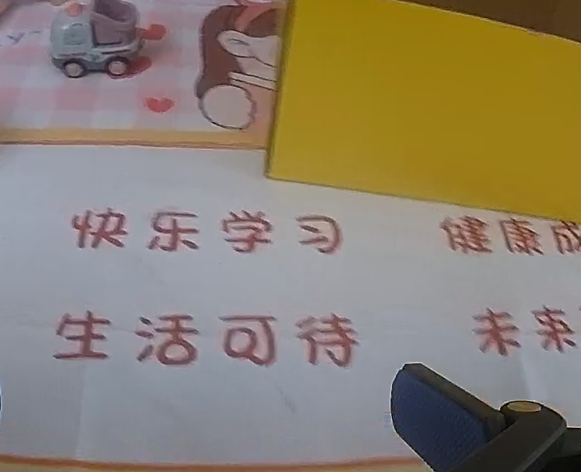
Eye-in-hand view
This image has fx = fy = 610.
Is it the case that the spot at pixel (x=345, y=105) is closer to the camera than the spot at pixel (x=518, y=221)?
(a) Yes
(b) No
a
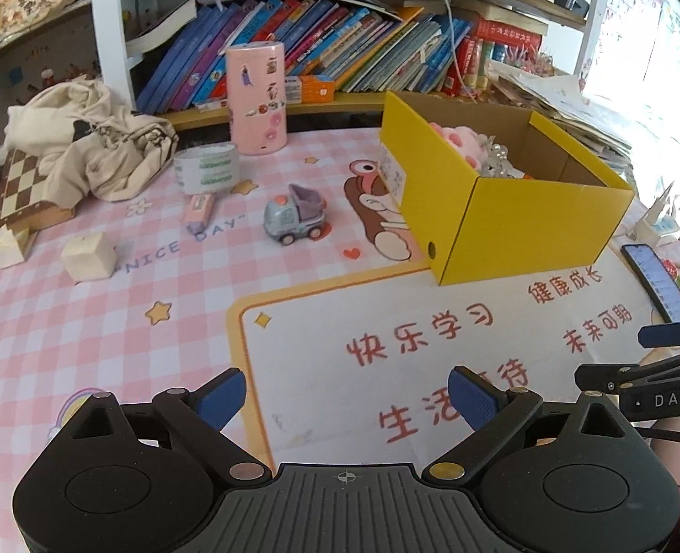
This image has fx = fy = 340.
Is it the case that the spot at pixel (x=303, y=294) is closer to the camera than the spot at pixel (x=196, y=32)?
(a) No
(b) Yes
b
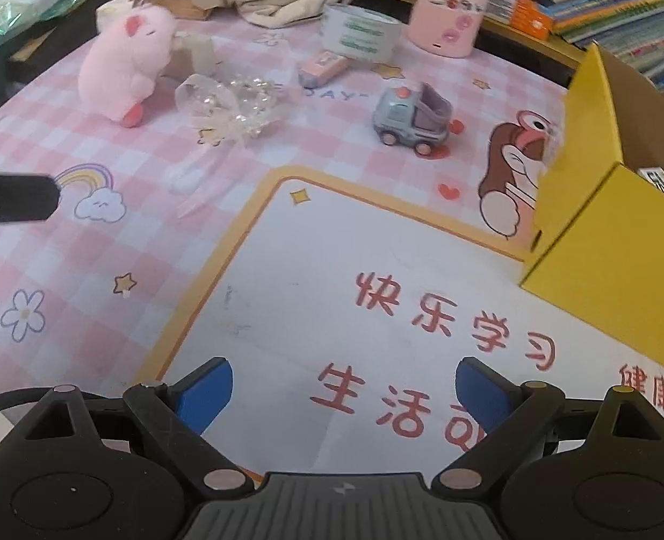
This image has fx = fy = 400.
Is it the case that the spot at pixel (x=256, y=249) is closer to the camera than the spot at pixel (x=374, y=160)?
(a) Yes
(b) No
a
